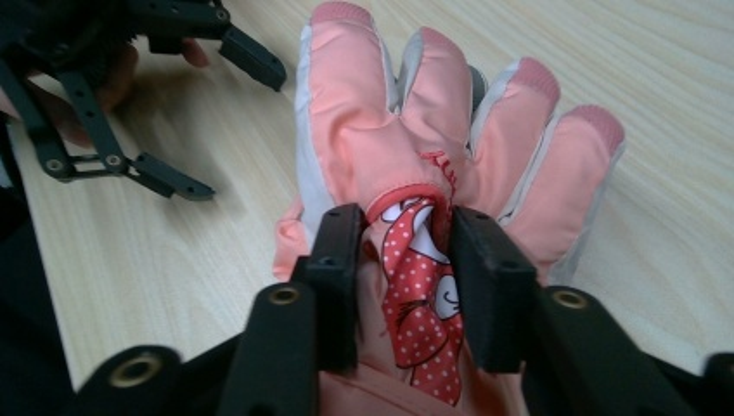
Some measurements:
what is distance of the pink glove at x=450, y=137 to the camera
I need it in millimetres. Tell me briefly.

Around 119 millimetres.

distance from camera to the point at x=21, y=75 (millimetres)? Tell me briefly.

The depth is 168 millimetres.

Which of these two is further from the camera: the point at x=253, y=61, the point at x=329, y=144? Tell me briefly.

That's the point at x=253, y=61.

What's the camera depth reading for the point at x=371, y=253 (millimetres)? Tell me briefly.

Maybe 95 millimetres.

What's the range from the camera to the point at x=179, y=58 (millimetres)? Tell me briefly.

It's roughly 273 millimetres from the lens.

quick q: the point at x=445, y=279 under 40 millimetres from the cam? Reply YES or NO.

NO.

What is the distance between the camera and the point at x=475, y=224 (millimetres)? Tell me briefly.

Maybe 90 millimetres.

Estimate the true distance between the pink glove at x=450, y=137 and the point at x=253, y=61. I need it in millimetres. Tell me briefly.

Straight line: 148 millimetres.

